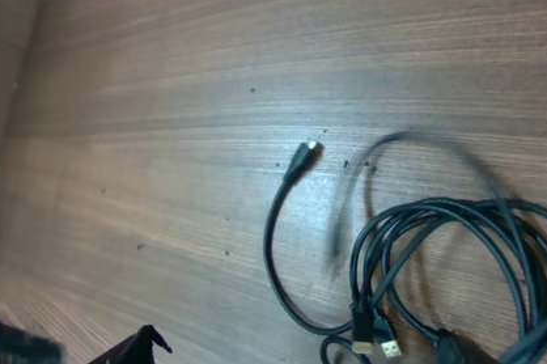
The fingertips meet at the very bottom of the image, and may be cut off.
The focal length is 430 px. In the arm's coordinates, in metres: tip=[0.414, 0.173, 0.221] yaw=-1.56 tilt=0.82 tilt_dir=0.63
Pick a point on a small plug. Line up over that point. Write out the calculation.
Small plug: at (306, 155)
Where the gripper would land: (482, 316)
Gap right in the image ≈ -0.141 m
Gap up in the image ≈ 0.138 m
Image right, in the arm's axes = (cos(yaw), sin(yaw)) = (cos(-1.56), sin(-1.56)) = (0.011, -1.000)
Image up, in the arm's axes = (-sin(yaw), cos(yaw)) = (1.000, 0.011)
Move = gap right * image right + gap up * image up = -0.141 * (0.011, -1.000) + 0.138 * (1.000, 0.011) = (0.136, 0.143) m
New position = tip + move = (0.414, 0.173) + (0.136, 0.143) = (0.550, 0.316) m
Distance to move = sqrt(0.136^2 + 0.143^2) = 0.197 m
Lined up to begin with (within 0.02 m)? 0.197 >= 0.02, so no
